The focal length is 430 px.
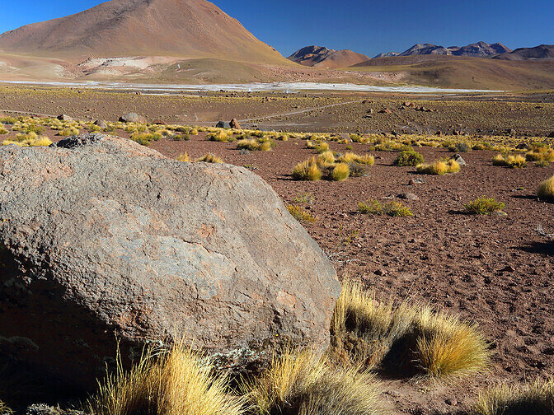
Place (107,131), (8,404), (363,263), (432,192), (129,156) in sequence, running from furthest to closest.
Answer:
1. (107,131)
2. (432,192)
3. (363,263)
4. (129,156)
5. (8,404)

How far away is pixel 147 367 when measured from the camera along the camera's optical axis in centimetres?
251

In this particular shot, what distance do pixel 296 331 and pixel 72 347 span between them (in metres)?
1.36

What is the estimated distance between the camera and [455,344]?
3.42m

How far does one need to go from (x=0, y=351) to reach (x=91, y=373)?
697 mm

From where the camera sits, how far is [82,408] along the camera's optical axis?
266cm

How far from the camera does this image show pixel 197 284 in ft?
8.93

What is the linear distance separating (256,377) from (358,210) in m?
6.84

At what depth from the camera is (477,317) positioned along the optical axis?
4.47 metres

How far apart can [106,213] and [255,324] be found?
3.83ft

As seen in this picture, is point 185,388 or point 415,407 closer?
point 185,388

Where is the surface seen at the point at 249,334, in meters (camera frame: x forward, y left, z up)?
(2.85, 0.17, -0.83)

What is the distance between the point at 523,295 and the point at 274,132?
24660 mm

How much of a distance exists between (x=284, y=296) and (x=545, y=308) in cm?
348

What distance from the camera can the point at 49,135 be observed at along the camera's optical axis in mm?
22763

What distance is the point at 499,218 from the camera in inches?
347

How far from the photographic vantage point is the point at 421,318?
3.78 metres

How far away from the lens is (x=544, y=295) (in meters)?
5.00

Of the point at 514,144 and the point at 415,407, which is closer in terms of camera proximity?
the point at 415,407

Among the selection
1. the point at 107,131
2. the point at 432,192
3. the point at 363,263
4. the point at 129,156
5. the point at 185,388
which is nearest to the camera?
the point at 185,388

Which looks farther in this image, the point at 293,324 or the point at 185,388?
the point at 293,324

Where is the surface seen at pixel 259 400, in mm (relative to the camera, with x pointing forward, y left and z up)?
(2739, 103, -1218)

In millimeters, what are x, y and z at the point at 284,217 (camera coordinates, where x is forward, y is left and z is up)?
(3719, -71, -89)
